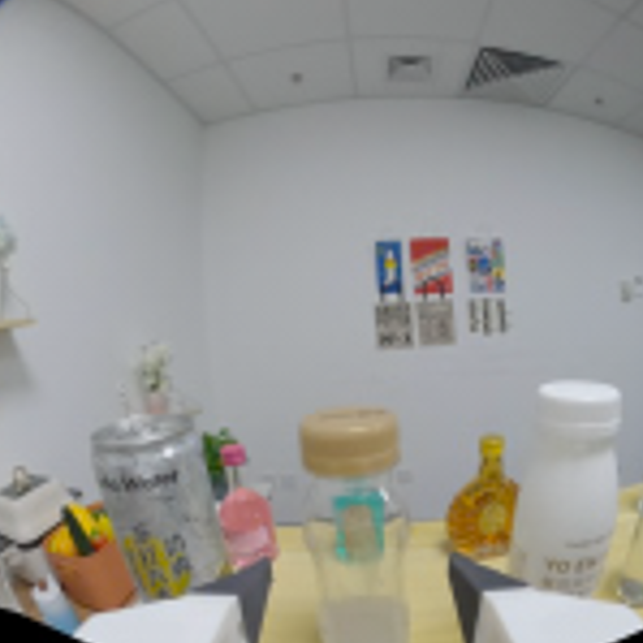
Would the silver can at (148, 511) be farther from the viewpoint than the amber bottle at (485, 502)?
nope
Which has the lower depth value, the small pink bottle at (248, 524) or the tall white bottle at (576, 489)?
tall white bottle
Depth check: which is nearer the camera, the wooden shelf at (433, 640) or the orange cup at (84, 571)?
wooden shelf
Is the surface at (291, 347) further away from the camera than the surface at (235, 459)?
yep
Distance, the orange cup at (84, 571) to the silver can at (148, 511) in cm?
62.5
Which is closest to the camera between the surface at (148, 511) and the surface at (347, 131)?
surface at (148, 511)
Guess how far the surface at (325, 325) is from the lens. In cm, please.
197.4
Give the depth of the surface at (403, 79) relative to the camera. In cm, please.
173.5
